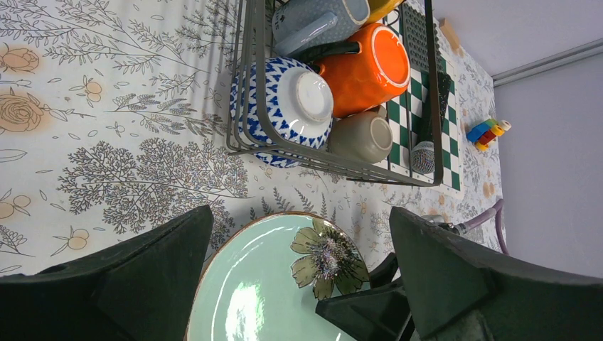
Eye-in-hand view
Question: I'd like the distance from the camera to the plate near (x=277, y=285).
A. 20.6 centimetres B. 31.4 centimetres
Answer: B.

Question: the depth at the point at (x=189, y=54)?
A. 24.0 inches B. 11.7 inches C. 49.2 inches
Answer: B.

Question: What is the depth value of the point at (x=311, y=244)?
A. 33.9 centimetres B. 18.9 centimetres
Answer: A.

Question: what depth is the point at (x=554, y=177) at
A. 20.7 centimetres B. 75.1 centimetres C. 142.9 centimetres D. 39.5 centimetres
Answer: B.

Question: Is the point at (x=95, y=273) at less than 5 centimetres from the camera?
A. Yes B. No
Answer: B.

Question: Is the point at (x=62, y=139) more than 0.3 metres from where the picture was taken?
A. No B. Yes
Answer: A.

